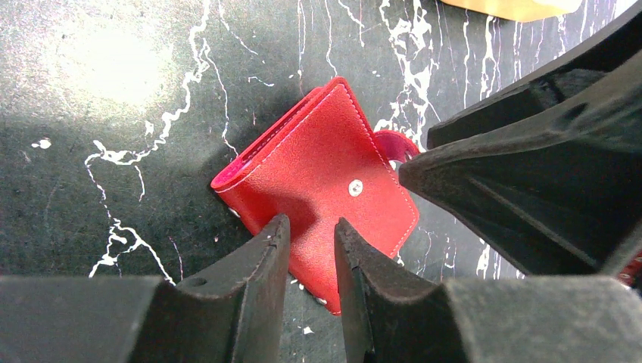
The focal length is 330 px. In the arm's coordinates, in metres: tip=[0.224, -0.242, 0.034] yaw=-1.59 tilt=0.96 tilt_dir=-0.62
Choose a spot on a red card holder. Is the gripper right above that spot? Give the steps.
Red card holder: pixel (313, 173)
Where the gripper would land: (300, 220)
Offset right in the picture ≈ 0.006 m
Offset up in the picture ≈ 0.022 m
Picture right, in the arm's axes = (cos(yaw), sin(yaw)) = (cos(-1.59), sin(-1.59)) = (-0.019, -1.000)
Picture up, in the arm's axes = (-sin(yaw), cos(yaw)) = (1.000, -0.019)
Move = offset right × picture right + offset up × picture up = 0.006 × (-0.019, -1.000) + 0.022 × (1.000, -0.019) = (0.022, -0.006) m
New position = tip + move = (0.224, -0.242) + (0.022, -0.006) = (0.246, -0.248) m
Length of the move = √(0.022² + (-0.006)²) = 0.023 m
Lined up (within 0.02 m)? 0.023 ≥ 0.02, so no
